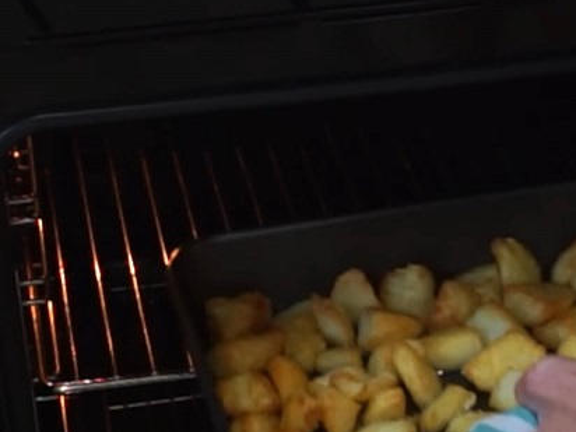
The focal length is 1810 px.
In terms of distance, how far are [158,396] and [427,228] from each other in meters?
0.25

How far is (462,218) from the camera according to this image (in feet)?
4.12

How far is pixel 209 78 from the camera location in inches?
40.3

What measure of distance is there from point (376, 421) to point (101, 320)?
0.26 meters

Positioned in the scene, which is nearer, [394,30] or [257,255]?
[394,30]

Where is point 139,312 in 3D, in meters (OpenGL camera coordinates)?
(-0.11, -0.07, -1.33)

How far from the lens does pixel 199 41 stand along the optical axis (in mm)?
1010

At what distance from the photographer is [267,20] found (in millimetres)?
1000

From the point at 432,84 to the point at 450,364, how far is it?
0.80 feet

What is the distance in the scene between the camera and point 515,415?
1041mm

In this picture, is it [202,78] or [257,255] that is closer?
[202,78]

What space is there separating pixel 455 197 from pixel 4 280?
0.36m

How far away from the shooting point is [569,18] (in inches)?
40.7

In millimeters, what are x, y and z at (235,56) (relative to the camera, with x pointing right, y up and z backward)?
(-29, 89, -1018)

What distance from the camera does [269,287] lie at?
1.26 meters

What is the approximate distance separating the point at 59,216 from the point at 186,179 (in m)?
0.10

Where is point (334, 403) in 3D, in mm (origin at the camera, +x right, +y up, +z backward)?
(30, -121, -1172)

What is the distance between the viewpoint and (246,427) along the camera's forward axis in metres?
1.15

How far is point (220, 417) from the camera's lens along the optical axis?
112 cm

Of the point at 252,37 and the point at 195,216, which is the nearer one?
the point at 252,37

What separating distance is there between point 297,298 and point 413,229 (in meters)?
0.09
